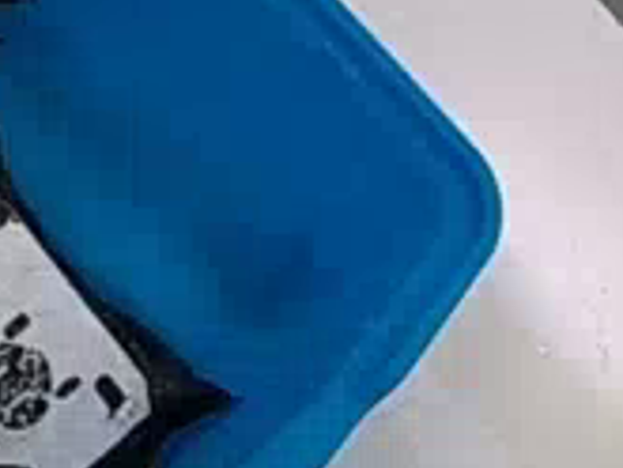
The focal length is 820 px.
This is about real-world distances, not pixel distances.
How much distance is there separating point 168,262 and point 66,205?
0.04 meters

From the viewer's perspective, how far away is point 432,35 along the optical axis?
1.129 ft

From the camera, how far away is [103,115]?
28.3cm

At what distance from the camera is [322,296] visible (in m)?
0.27

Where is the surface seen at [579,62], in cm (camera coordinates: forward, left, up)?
(37.4, -12.4, 7.9)

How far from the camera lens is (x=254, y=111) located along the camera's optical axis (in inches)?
10.56

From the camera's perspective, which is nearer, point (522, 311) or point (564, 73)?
point (522, 311)

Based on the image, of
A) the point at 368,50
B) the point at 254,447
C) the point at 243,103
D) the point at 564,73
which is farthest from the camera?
the point at 564,73

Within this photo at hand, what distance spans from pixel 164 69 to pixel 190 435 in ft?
0.40

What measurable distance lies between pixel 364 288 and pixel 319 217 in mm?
40

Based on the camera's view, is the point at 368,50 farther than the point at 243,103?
No

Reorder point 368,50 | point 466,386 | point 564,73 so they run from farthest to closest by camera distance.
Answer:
1. point 564,73
2. point 466,386
3. point 368,50

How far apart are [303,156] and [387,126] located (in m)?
0.03

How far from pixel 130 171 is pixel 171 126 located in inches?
0.85

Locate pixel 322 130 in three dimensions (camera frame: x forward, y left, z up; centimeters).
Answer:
(25.8, -0.4, 3.3)

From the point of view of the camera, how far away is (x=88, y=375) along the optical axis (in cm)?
21.9

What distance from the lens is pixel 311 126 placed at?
26.0 cm

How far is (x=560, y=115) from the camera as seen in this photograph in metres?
0.36

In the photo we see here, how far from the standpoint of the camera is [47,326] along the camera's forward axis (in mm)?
212

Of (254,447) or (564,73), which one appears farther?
(564,73)

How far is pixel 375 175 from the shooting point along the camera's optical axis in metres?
0.26

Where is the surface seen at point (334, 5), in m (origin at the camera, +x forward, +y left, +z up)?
(0.241, -0.007, 0.067)

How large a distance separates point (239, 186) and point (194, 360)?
0.06m
